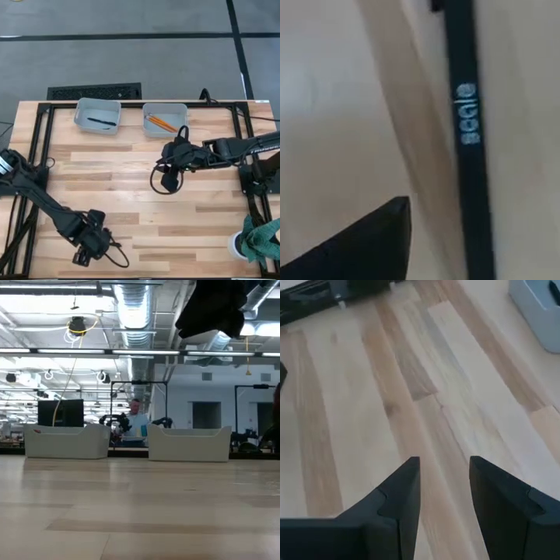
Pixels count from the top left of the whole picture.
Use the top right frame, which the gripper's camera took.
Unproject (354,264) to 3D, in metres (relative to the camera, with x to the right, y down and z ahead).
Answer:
(-0.011, 0.021, 0.068)

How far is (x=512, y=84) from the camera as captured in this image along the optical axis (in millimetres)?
125

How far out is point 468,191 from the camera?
124 mm

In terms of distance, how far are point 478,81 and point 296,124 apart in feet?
0.19

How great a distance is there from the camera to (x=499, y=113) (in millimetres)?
126

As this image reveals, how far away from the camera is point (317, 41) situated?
0.12 meters

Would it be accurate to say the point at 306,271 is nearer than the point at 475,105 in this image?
Yes

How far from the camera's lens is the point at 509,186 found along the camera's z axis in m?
0.13

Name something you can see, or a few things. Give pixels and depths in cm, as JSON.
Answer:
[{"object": "black pen", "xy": [466, 121], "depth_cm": 12.0}]

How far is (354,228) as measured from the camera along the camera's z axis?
85mm

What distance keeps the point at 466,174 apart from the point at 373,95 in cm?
3.8

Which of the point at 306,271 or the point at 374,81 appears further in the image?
the point at 374,81

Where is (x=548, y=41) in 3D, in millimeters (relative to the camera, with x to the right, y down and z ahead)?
(42, -32, 123)

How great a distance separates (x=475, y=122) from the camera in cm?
12.0

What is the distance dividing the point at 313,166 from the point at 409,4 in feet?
0.19

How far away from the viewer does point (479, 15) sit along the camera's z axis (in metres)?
0.12

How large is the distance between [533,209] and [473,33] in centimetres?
6.2

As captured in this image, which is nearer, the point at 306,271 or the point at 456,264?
the point at 306,271
